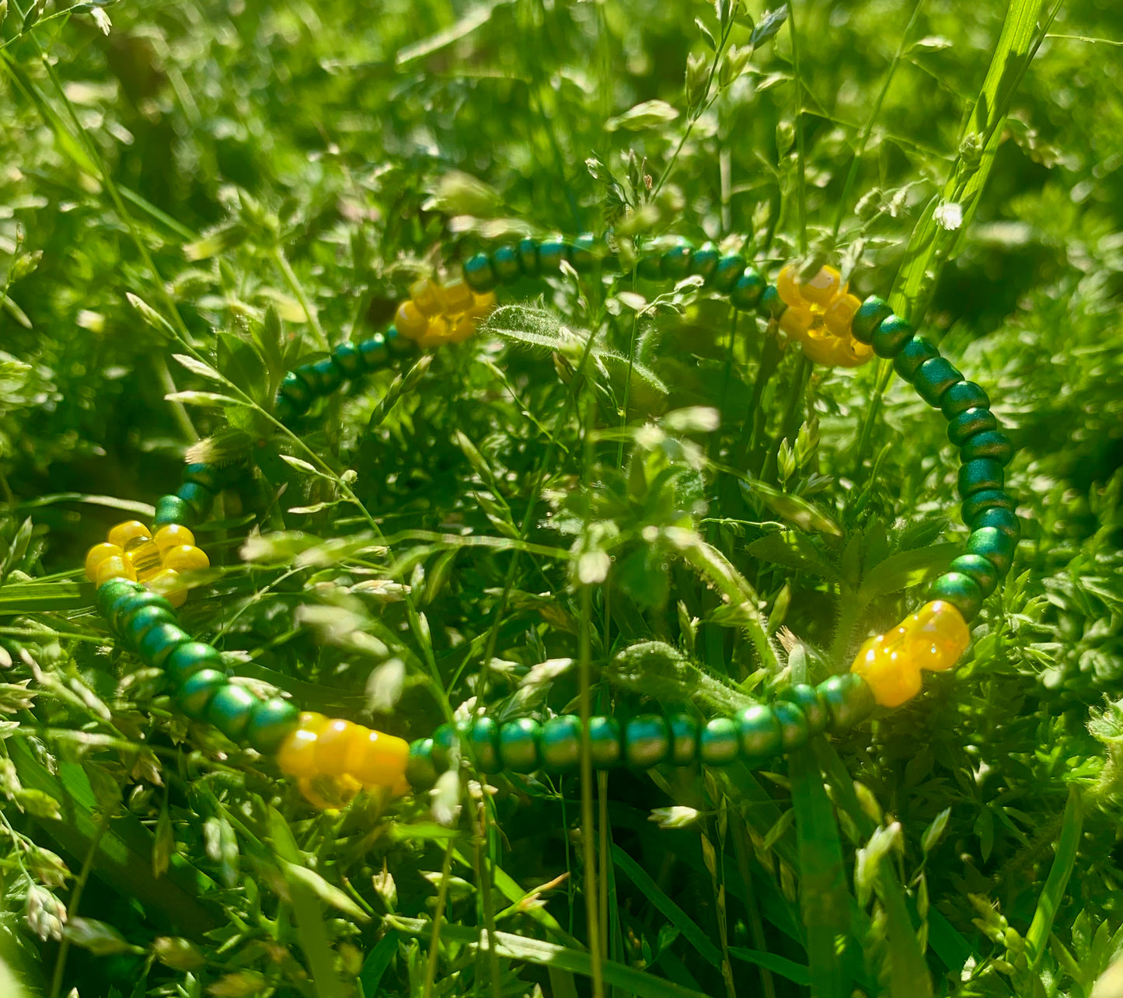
The beaded bracelet length? Answer: 6 cm
